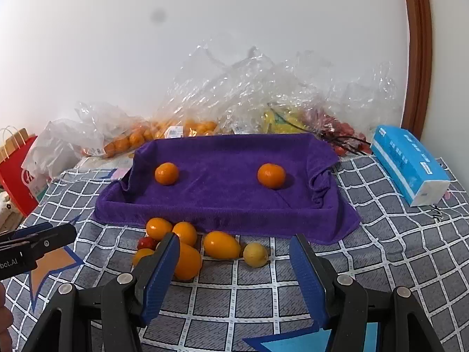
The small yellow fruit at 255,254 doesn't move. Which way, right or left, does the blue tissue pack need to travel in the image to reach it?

left

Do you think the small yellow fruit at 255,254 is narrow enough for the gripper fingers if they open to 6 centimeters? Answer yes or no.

yes

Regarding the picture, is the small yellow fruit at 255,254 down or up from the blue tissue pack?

down

